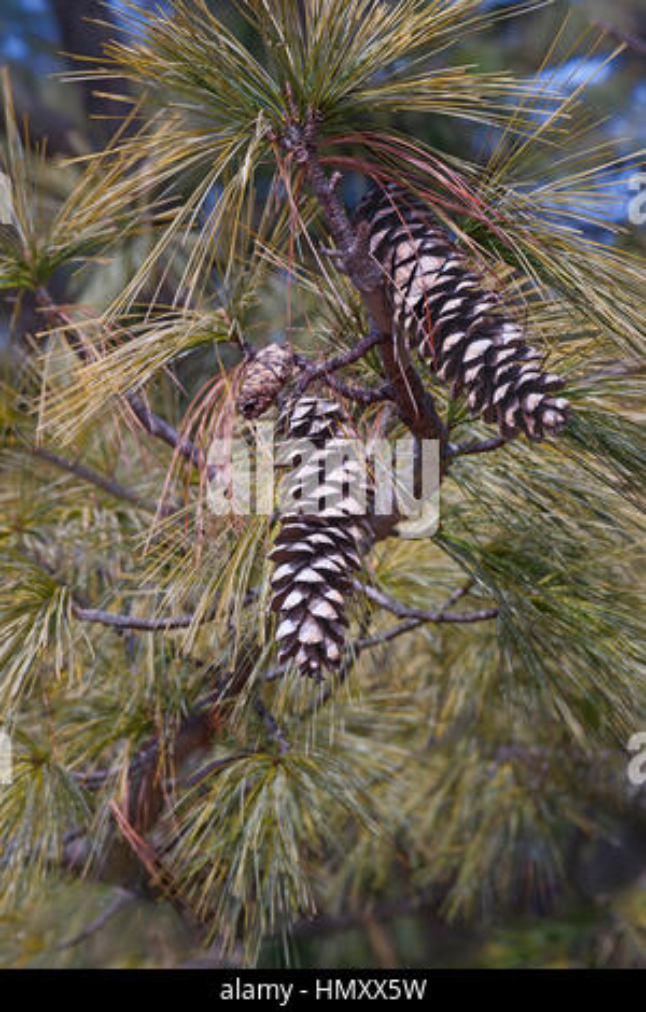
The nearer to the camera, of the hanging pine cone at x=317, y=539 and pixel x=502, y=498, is the hanging pine cone at x=317, y=539.
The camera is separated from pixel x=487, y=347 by 637 mm.
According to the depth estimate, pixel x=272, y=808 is 840 mm from the camera.
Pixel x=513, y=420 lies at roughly 626 mm from the camera.
